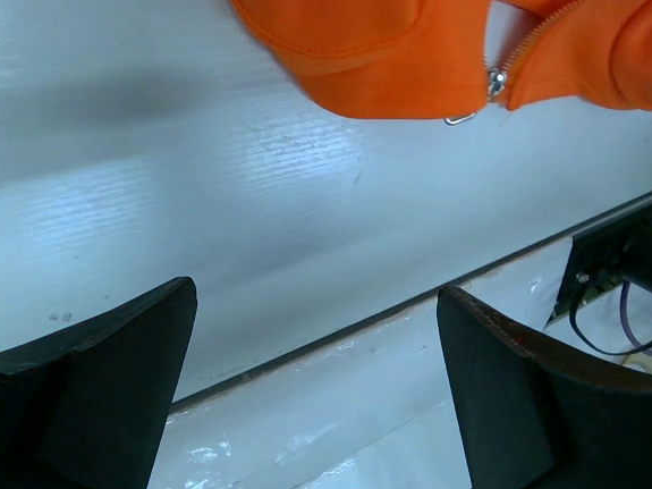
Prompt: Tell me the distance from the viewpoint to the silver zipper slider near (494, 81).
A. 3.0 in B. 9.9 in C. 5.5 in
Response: B. 9.9 in

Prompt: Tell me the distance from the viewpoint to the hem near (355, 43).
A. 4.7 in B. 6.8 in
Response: B. 6.8 in

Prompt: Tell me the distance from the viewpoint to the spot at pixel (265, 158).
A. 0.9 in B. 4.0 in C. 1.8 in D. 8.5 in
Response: D. 8.5 in

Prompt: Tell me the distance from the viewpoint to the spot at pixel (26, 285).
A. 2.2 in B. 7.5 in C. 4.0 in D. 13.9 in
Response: B. 7.5 in

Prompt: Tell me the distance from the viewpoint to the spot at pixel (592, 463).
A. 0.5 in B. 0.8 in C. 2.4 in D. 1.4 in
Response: C. 2.4 in

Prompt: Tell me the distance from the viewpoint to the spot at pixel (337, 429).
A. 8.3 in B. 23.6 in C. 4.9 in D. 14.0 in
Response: D. 14.0 in

